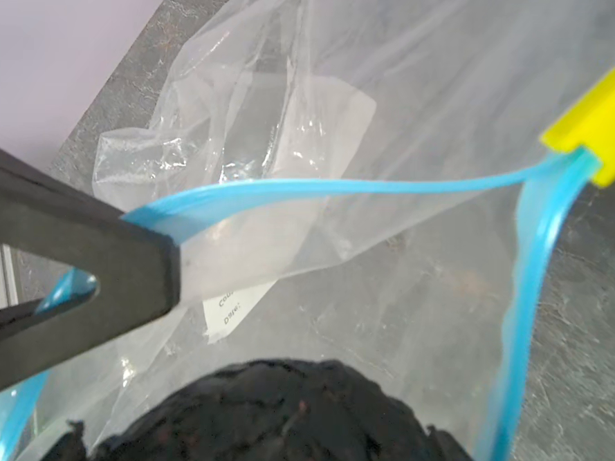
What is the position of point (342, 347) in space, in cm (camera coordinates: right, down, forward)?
(1.7, 5.9, 26.8)

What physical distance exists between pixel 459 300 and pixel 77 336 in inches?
7.53

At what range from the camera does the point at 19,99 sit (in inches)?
20.50

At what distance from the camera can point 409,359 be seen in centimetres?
24.7

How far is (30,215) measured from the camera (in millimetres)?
83

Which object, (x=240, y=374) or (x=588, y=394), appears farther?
(x=588, y=394)

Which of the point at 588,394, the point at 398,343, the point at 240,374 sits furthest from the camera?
the point at 398,343

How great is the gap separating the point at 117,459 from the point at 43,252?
3.8 centimetres

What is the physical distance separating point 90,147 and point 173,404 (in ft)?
1.499

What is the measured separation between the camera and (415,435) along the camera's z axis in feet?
0.275

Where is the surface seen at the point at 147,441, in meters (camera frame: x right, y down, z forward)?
(-0.027, 0.033, 0.077)

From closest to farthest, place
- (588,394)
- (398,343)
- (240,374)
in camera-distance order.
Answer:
(240,374) < (588,394) < (398,343)

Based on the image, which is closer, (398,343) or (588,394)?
(588,394)

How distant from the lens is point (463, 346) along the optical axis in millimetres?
235

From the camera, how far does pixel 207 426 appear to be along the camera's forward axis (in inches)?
3.05

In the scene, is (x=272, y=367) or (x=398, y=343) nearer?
(x=272, y=367)

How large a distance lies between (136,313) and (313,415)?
40 millimetres

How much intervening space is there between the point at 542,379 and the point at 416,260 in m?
0.074

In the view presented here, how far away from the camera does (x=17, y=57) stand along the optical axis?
1.610 ft

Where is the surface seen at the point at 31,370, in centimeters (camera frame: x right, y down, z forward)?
(-5.8, 2.7, 9.3)

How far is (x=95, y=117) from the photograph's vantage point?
1.581 ft

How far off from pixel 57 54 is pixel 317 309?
45.0 cm

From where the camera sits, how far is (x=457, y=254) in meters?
0.247
